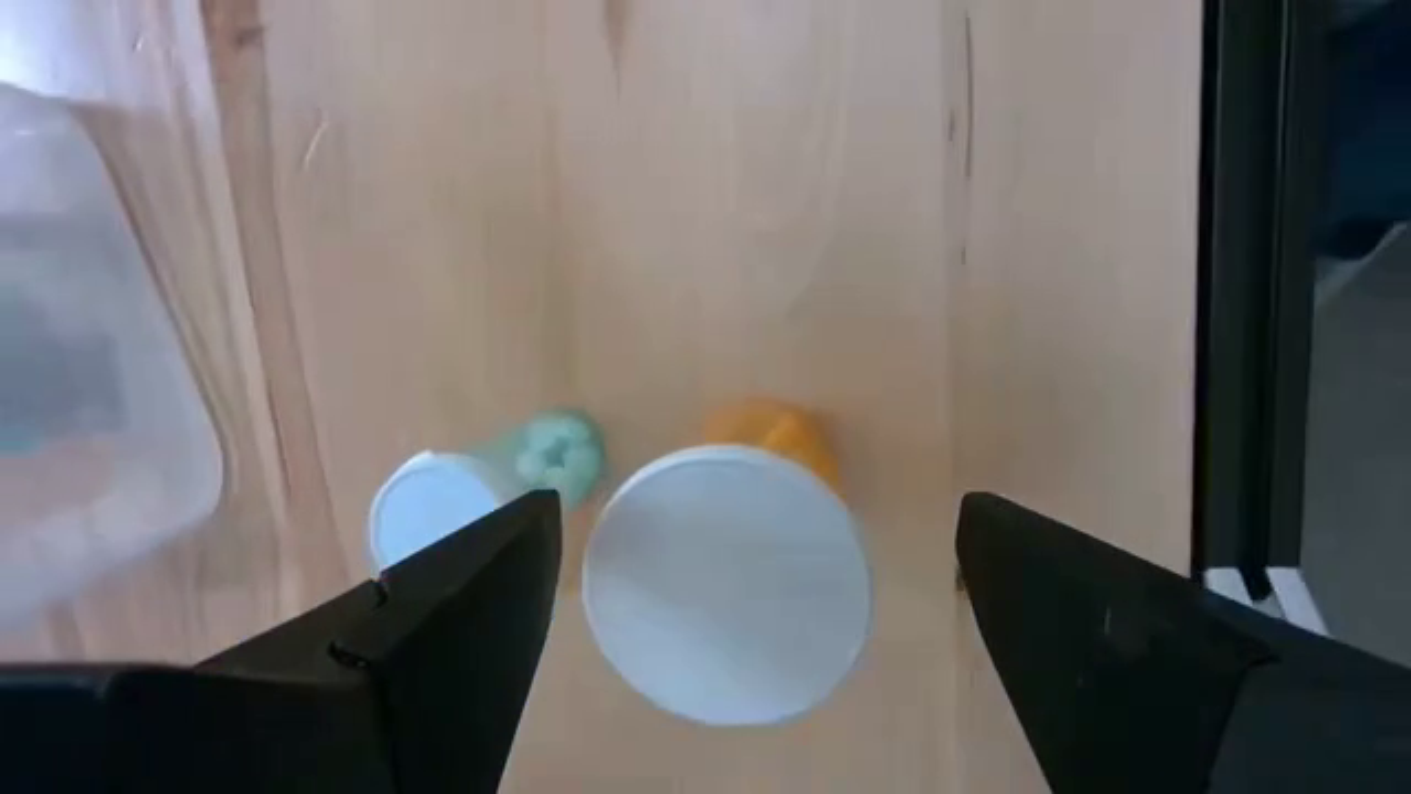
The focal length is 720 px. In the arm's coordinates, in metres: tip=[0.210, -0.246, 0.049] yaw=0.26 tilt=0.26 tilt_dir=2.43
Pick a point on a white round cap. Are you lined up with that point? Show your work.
White round cap: at (728, 585)
Spot straight below the gripper: (776, 527)
Gap right in the image ≈ -0.007 m
Gap up in the image ≈ -0.008 m
Image right, in the arm's axes = (cos(yaw), sin(yaw)) = (cos(0.26), sin(0.26)) = (0.966, 0.257)
Image up, in the arm's axes = (-sin(yaw), cos(yaw)) = (-0.257, 0.966)
Move = gap right × image right + gap up × image up = -0.007 × (0.966, 0.257) + (-0.008) × (-0.257, 0.966) = (-0.005, -0.010) m
Goal = tip + move = (0.210, -0.246) + (-0.005, -0.010) = (0.205, -0.256) m
Length of the move = √((-0.005)² + (-0.010)²) = 0.011 m
Lined up (within 0.02 m)? 0.011 < 0.02, so yes
